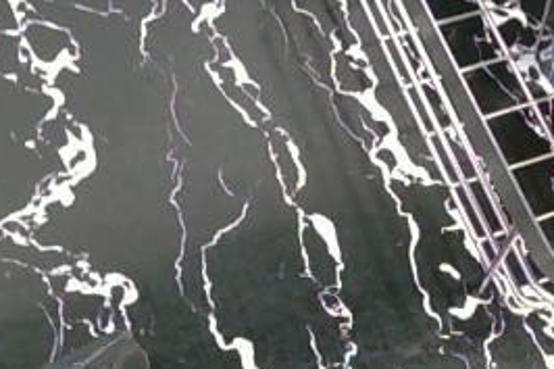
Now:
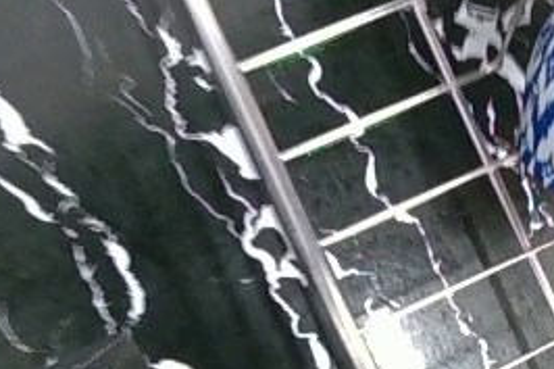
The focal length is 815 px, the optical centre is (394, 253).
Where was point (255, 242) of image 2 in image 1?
[378, 158]
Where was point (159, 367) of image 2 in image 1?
[309, 215]
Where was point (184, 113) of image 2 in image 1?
[339, 79]
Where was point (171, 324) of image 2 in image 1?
[320, 190]
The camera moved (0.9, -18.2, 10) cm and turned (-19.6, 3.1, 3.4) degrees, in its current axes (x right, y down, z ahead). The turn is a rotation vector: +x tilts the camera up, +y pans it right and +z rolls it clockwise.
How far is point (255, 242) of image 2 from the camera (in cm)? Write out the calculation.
Same point in image 1: (378, 158)
Lens distortion: small
With the camera's turn undone = (378, 158) rotated by (19.6, -3.1, -3.4) degrees = (314, -147)
Disparity in y = -147 − 242 = -389 px
Pixels from centre = -147 − 253 = -400 px
Depth = (focal length × move down − pixels from centre × move ahead) / disparity = (815 × (-18.2) − (-400) × 10) / (-389) = (-14833 − (-4000)) / (-389) = -10833 / (-389) = 27.8 cm
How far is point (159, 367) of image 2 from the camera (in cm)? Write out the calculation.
Same point in image 1: (309, 215)
Lens distortion: small
With the camera's turn undone = (309, 215) rotated by (19.6, -3.1, -3.4) degrees = (244, -75)
Disparity in y = -75 − 367 = -442 px
Pixels from centre = -75 − 253 = -328 px
Depth = (focal length × move down − pixels from centre × move ahead) / disparity = (815 × (-18.2) − (-328) × 10) / (-442) = (-14833 − (-3280)) / (-442) = -11553 / (-442) = 26.1 cm
